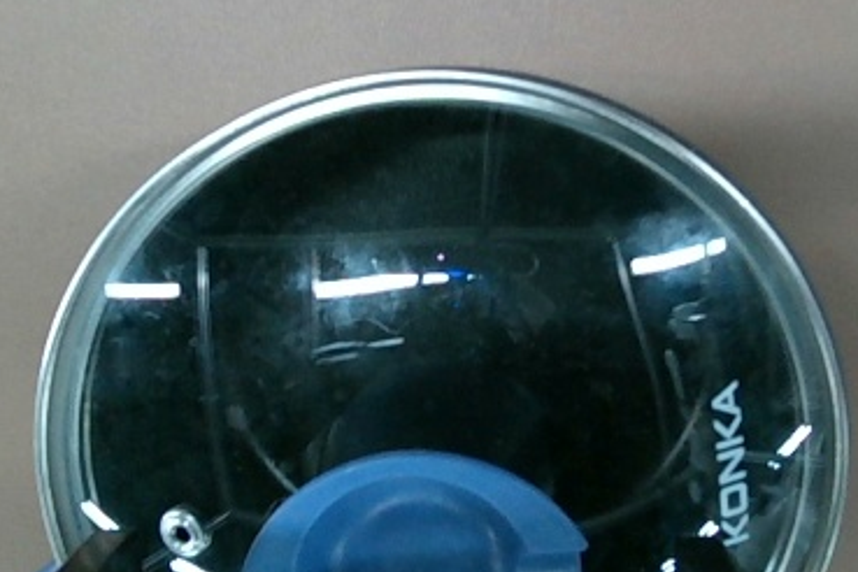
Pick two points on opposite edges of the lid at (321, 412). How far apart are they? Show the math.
True size ≈ 16.8 cm
Opposite edges: (38, 412), (842, 412)
Size in pixels = 842 − 38 = 804 px
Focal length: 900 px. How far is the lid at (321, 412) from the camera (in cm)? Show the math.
Distance = focal length × true size / size in pixels = 900 × 16.8 / 804 = 18.8 cm
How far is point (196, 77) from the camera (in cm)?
26.2
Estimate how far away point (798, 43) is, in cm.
25.6
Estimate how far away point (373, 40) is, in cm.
25.9
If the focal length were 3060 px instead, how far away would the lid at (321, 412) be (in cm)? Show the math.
Distance = focal length × true size / size in pixels = 3060 × 16.8 / 804 = 63.9 cm
